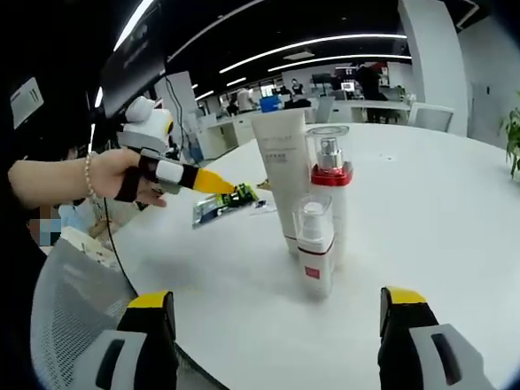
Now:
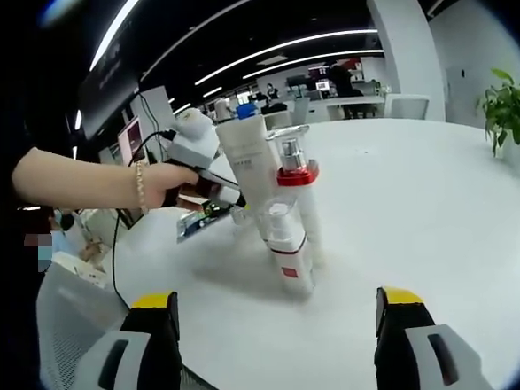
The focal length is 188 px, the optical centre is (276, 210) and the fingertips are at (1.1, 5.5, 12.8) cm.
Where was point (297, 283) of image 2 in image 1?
[317, 284]
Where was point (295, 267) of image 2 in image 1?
[319, 268]
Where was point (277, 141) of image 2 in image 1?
[316, 138]
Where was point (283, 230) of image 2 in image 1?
[314, 230]
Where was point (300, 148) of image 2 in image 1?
[338, 148]
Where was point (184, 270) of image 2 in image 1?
[197, 258]
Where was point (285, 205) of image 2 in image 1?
[320, 204]
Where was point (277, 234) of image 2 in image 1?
[307, 233]
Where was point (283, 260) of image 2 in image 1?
[309, 259]
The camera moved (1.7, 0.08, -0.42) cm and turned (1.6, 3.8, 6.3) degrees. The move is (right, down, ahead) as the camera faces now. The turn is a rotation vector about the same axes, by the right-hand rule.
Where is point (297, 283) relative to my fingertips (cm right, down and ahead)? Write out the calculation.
Same point in image 1: (317, 284)
Lens distortion: too large to triangulate
Depth ≈ 18.1 cm
Right of the camera ≈ 2.1 cm
Down from the camera ≈ 7.5 cm
Offset = (right, down, depth) - fingertips = (2.1, 7.5, 18.1) - (1.1, 5.5, 12.8) = (1.0, 2.0, 5.3) cm
Between the fingers? no
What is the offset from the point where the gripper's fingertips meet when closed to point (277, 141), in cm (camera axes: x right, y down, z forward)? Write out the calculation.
Same point in image 1: (316, 138)
Lens distortion: too large to triangulate
Depth ≈ 16.3 cm
Right of the camera ≈ 0.1 cm
Down from the camera ≈ -6.3 cm
Offset = (right, down, depth) - fingertips = (0.1, -6.3, 16.3) - (1.1, 5.5, 12.8) = (-1.0, -11.8, 3.5) cm
Between the fingers? no
